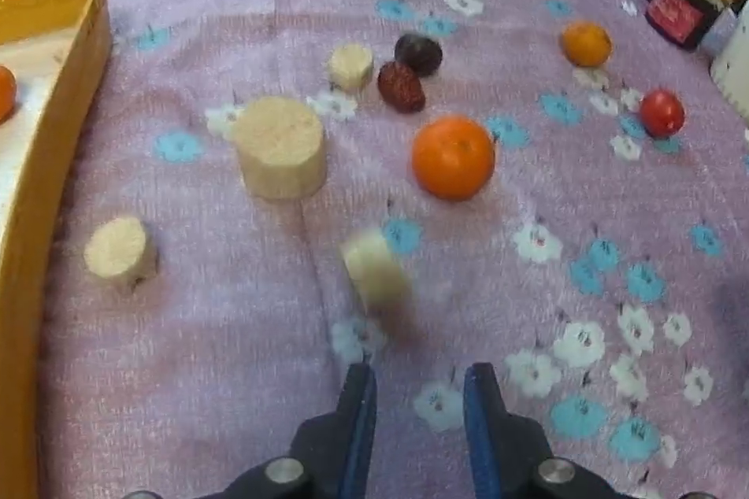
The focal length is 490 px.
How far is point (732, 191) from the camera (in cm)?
26.8
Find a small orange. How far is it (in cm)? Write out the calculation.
Location: (453, 149)
Opposite edges: (453, 116), (453, 201)
Apparent size = 201 − 116 = 85 px
True size ≈ 3.6 cm
Depth = focal length × true size ÷ apparent size = 490 × 3.6 ÷ 85 = 20.8 cm
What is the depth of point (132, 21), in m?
0.23
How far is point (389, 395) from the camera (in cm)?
16.6
